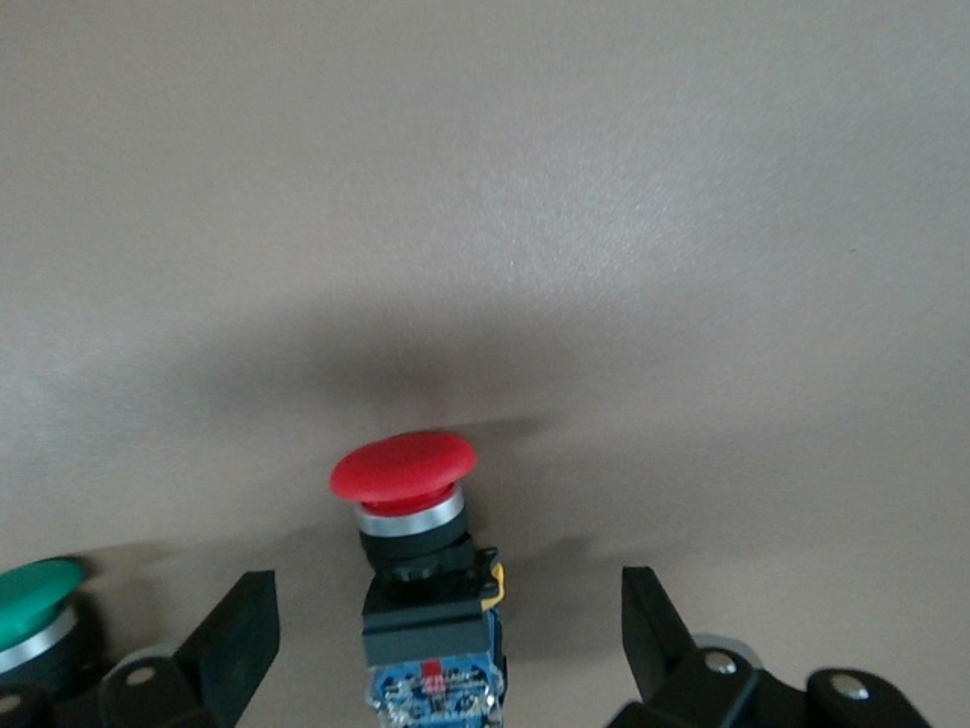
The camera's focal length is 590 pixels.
### For this image, determine the depth of the red button located at x=399, y=476.
15.8 cm.

### Is the red button located at x=399, y=476 to the gripper's left or to its right?
Left.

### how far to strafe and how far to raise or lower to aim at the green button located at x=35, y=587
12.4 cm to the left, then 0.7 cm down.

